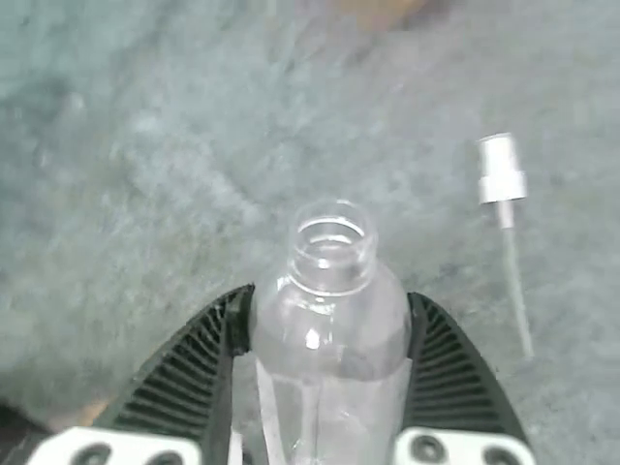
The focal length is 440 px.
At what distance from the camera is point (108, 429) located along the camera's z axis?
7.9 centimetres

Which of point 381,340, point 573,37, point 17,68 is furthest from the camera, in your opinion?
point 573,37

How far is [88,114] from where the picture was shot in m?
0.243

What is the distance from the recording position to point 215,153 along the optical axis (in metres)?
0.256

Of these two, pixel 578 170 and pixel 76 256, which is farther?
pixel 578 170

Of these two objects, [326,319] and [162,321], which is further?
[162,321]

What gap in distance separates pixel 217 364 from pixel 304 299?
30 millimetres

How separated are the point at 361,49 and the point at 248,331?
0.209m

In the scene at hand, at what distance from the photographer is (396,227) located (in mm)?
277

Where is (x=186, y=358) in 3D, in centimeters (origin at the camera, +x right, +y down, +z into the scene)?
(-3.0, 2.9, 10.0)

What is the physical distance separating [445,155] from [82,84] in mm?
218

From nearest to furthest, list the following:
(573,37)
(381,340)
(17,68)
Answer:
(381,340) < (17,68) < (573,37)

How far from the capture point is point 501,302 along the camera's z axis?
0.292 metres

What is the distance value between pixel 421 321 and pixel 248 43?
208mm

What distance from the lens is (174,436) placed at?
80mm

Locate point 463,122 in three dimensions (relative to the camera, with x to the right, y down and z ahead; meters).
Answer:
(0.094, -0.072, 0.286)

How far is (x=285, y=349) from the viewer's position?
11.8 cm

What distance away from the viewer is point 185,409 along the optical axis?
87mm

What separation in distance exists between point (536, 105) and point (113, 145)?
26.9 cm

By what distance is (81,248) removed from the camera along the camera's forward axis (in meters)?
0.243

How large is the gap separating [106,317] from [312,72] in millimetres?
186

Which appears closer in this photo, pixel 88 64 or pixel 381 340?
pixel 381 340

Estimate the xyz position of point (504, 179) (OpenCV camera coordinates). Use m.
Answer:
(0.123, -0.036, 0.291)
